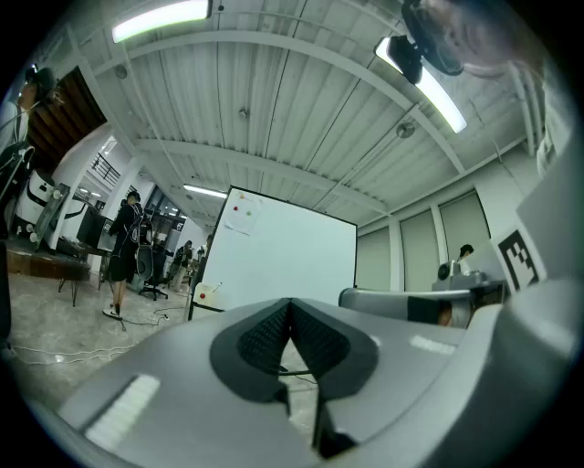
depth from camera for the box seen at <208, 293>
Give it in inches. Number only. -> 25.9
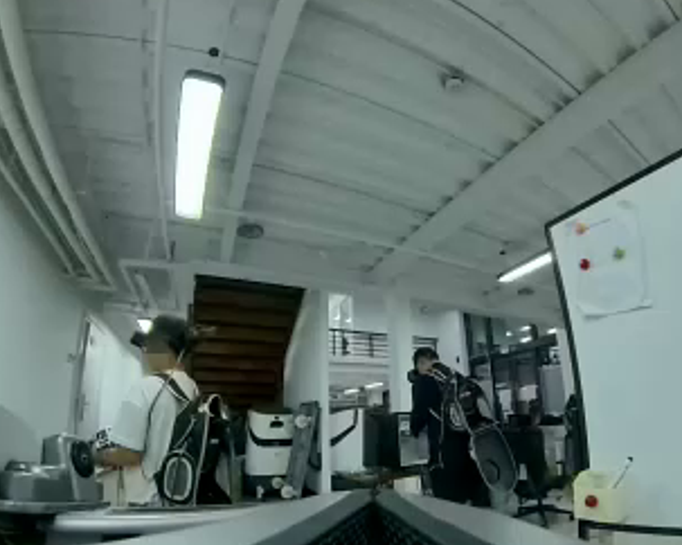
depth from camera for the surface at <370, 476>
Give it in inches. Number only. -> 86.9
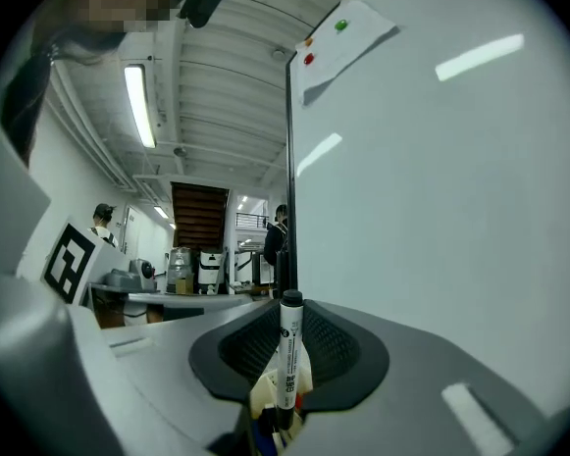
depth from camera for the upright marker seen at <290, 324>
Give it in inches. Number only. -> 3.6
